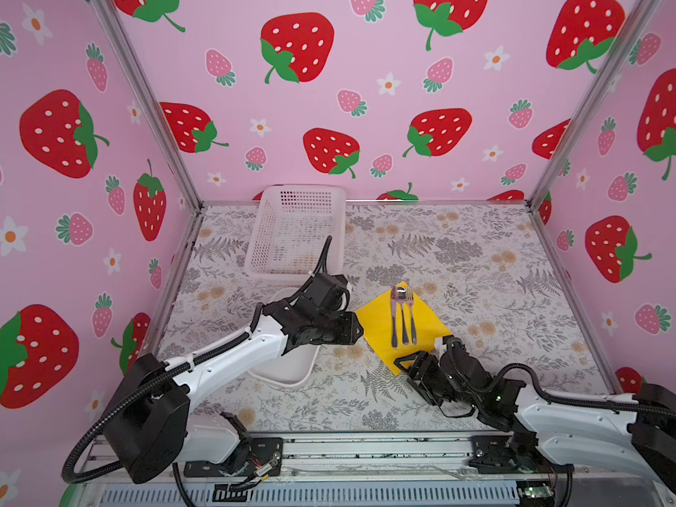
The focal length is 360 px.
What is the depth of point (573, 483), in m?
0.710
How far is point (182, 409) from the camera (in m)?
0.408
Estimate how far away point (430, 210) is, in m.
1.227
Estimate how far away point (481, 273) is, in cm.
106.4
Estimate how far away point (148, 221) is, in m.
0.989
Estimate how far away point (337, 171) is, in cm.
118.1
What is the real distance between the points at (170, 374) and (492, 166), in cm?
109.1
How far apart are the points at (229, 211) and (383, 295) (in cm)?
60.7
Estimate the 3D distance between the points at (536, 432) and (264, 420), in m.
0.561
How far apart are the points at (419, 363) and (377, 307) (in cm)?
25.1
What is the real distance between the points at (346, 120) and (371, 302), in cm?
53.3
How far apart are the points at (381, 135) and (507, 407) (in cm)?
78.7
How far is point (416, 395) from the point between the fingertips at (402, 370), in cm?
6.8
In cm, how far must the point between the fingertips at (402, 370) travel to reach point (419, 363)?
9.5
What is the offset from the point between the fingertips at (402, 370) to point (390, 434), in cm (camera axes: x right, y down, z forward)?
-3.5, 11.7, -6.4
